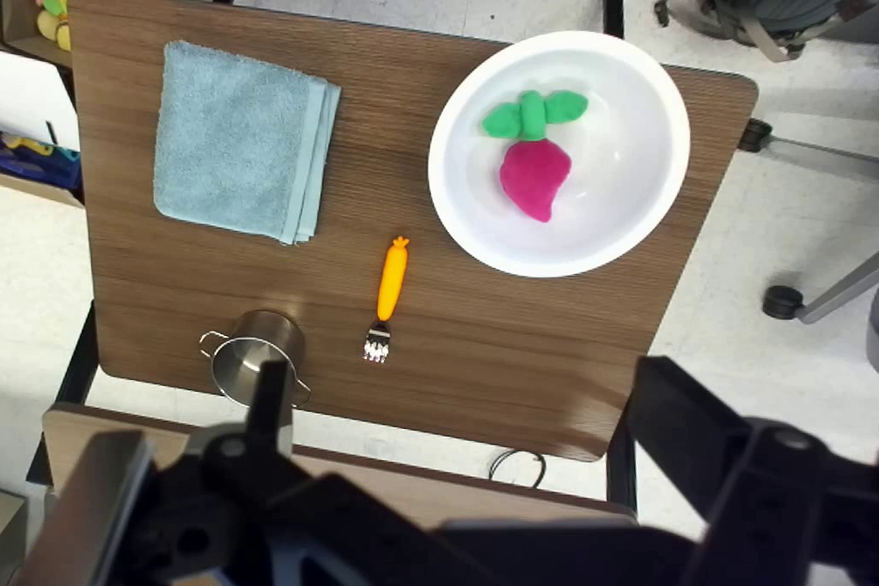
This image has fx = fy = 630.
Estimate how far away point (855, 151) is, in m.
1.18
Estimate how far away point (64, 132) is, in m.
1.16
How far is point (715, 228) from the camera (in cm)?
129.5
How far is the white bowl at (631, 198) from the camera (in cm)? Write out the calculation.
Physical size ≈ 20.5 cm
Opposite edges: (474, 70), (643, 239)
Apparent size = √((643 − 474)² + (239 − 70)²) = 239 px
Distance = focal length × physical size / apparent size = 630 × 20.5 / 239 = 54.0 cm
